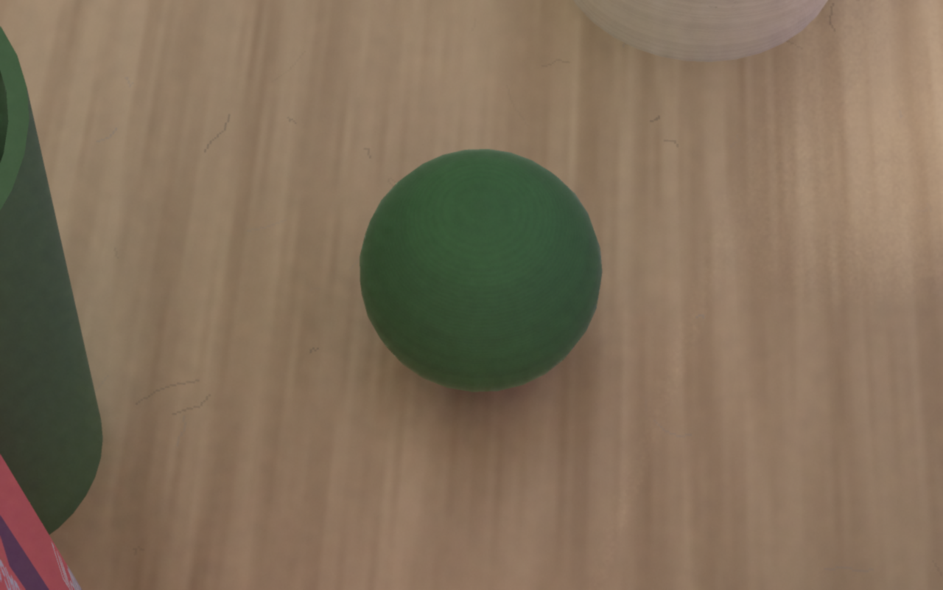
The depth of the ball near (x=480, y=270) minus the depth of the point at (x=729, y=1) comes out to -51 mm.
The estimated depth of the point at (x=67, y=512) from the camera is 339 mm.
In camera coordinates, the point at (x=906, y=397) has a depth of 354 mm.
